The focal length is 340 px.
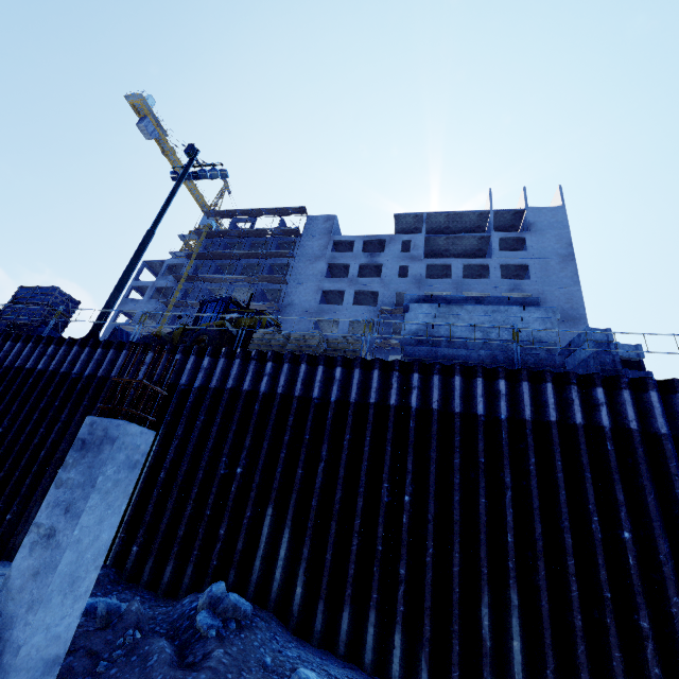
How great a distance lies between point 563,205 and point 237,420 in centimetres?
4671

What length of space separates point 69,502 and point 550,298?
3998 cm

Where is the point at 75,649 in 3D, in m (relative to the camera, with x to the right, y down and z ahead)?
(-3.85, 4.53, 4.96)

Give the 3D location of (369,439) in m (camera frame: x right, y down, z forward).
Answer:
(0.71, 2.36, 7.99)

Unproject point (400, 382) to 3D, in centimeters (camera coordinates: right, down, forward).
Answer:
(155, 109, 860)

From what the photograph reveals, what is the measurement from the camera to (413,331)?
9922mm

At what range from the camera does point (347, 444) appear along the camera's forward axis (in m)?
8.04

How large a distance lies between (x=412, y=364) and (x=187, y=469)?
6.27 m

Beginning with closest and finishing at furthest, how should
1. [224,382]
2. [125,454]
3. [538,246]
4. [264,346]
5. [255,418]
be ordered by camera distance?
[125,454] < [255,418] < [224,382] < [264,346] < [538,246]

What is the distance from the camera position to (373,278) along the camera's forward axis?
40344 millimetres

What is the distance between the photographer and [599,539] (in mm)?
6320

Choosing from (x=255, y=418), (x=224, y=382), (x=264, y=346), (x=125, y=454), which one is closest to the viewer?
(x=125, y=454)

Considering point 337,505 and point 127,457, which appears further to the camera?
point 337,505

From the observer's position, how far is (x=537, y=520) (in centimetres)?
664

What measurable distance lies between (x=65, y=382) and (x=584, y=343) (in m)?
15.2

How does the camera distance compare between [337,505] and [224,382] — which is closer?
[337,505]

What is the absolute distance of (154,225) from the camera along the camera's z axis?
15.0 metres

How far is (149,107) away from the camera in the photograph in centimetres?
5353

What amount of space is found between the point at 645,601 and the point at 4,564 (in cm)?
1335

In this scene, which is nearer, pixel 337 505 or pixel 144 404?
pixel 337 505

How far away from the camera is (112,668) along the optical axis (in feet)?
15.4

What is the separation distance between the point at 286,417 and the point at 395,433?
2770 mm

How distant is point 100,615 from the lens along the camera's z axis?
5.55 m
